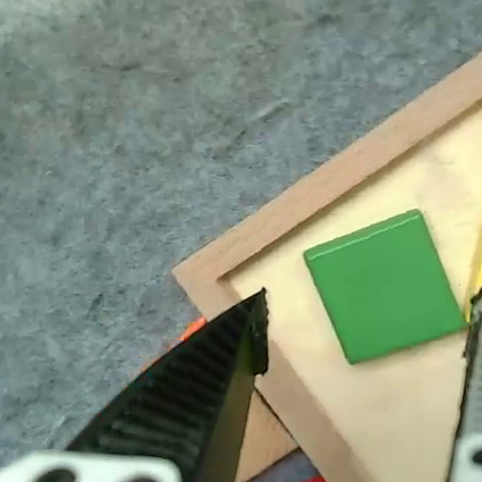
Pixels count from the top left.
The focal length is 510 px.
<question>What's the actual width across the flat green square? Answer in millimetres. Answer in JSON.</question>
<answer>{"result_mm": 34}</answer>
<question>Tell me the distance between the camera and the flat green square. Answer in millimetres. Answer in JSON.</question>
<answer>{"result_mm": 142}</answer>
<question>From this vantage point, how far off is the wooden tray? Answer in millimetres. Answer in JSON.</question>
<answer>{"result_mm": 135}</answer>
